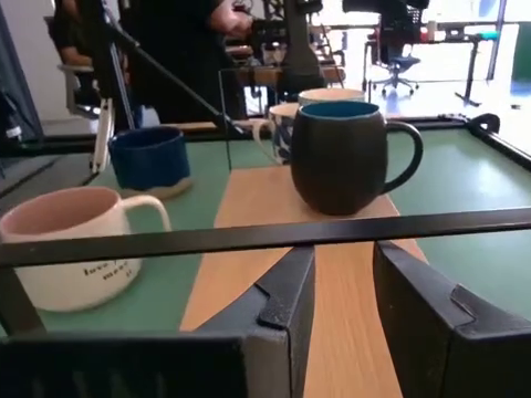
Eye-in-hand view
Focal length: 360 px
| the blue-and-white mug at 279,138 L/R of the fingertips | Left. |
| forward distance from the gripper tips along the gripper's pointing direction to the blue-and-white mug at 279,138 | 0.436 m. |
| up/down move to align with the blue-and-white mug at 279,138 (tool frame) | Down: 0.049 m. |
